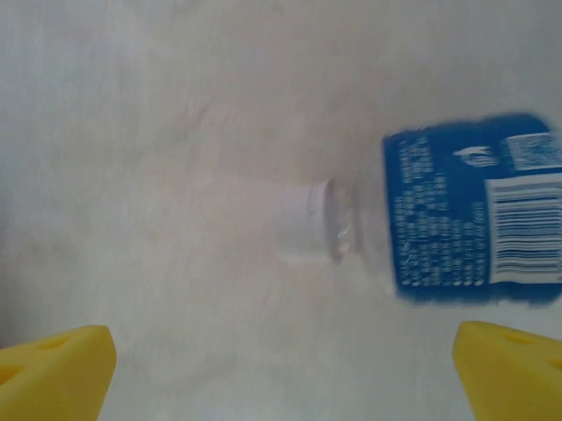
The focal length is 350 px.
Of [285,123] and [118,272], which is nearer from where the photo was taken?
[285,123]

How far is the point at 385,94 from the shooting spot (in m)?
0.17

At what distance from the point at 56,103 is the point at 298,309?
21.3 cm

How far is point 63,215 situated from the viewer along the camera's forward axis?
0.22 m

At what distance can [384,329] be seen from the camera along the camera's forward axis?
0.506 ft

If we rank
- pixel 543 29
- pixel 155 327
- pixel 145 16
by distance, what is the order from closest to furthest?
pixel 543 29 < pixel 155 327 < pixel 145 16

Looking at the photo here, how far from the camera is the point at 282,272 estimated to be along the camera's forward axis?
17.2 centimetres

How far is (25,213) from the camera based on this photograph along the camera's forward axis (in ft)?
0.76

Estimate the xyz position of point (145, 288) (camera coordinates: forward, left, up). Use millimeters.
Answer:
(195, 75, -44)

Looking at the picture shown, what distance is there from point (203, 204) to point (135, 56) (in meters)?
0.11

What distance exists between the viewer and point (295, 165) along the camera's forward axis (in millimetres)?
176

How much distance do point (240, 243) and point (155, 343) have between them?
0.243 feet

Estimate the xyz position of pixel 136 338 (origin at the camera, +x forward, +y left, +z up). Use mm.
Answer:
(193, 79, -71)

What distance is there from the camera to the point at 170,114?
20.4cm

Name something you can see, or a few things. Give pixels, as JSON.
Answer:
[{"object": "blue-labelled bottle", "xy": [465, 211]}]

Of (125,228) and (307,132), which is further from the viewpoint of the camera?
(125,228)

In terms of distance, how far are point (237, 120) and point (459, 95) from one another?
11.0 cm

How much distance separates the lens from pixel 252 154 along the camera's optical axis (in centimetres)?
18.4
